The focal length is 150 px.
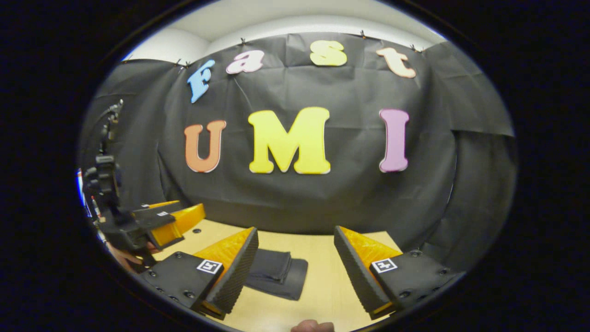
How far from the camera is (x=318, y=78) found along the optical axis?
2.028ft

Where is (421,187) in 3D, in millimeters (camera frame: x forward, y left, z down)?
(559, -666, 108)

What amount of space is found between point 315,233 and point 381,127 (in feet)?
2.225

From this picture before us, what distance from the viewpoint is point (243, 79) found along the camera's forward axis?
635 millimetres

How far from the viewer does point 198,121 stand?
0.638 m

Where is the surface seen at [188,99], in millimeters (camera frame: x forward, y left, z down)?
(597, 634, -469)

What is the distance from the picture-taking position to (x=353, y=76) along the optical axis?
1.921 ft

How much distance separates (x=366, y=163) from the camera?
608 millimetres

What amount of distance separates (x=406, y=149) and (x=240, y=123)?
85.2cm

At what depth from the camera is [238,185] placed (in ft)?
2.289

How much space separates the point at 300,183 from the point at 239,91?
64.8 cm

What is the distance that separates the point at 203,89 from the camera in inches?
24.13

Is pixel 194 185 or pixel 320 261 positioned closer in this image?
pixel 320 261

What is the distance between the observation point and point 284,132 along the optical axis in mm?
658

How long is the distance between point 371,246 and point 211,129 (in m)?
0.826

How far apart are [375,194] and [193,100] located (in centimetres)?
113.7

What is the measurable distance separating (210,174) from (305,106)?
623 mm

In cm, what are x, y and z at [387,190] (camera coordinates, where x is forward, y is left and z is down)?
(60.8, -44.3, 11.7)

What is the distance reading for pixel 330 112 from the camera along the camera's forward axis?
624 mm

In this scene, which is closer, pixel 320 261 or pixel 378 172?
pixel 320 261
